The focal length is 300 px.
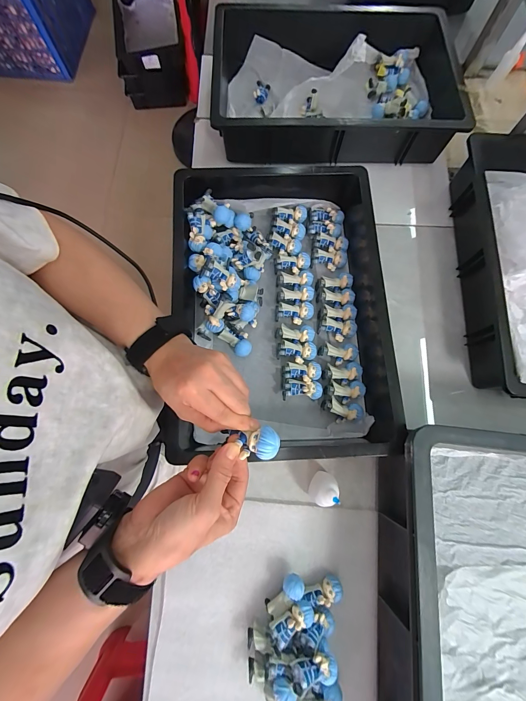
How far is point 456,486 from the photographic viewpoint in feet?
1.483

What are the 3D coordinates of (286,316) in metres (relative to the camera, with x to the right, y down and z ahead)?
(0.039, -0.057, 0.507)

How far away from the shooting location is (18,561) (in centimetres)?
18.2

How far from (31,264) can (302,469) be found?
421 mm

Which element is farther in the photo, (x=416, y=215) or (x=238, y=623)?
(x=416, y=215)

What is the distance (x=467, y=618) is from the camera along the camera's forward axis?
40.8 centimetres

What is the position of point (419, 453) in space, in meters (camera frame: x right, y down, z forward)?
(0.187, 0.124, 0.358)

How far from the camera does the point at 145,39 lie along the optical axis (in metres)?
1.596

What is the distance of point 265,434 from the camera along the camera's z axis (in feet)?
0.880

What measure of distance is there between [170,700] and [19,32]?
8.197ft

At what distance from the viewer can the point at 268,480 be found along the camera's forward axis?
1.498ft

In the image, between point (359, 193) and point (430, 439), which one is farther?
point (359, 193)

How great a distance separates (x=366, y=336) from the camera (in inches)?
19.31

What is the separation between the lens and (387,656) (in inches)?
15.18

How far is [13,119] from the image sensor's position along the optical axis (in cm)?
167.0

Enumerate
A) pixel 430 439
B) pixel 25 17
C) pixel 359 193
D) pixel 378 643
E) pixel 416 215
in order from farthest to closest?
pixel 25 17 > pixel 416 215 > pixel 359 193 > pixel 378 643 > pixel 430 439

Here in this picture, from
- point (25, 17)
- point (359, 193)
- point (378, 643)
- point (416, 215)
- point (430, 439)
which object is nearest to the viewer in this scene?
point (430, 439)

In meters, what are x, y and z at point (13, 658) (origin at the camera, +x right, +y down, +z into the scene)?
(-0.176, 0.218, 0.212)

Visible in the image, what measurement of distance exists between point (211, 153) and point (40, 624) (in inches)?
28.67

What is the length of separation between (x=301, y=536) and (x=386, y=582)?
0.404 feet

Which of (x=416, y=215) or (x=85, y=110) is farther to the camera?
(x=85, y=110)

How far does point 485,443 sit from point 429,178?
519 mm

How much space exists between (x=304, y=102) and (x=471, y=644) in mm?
949
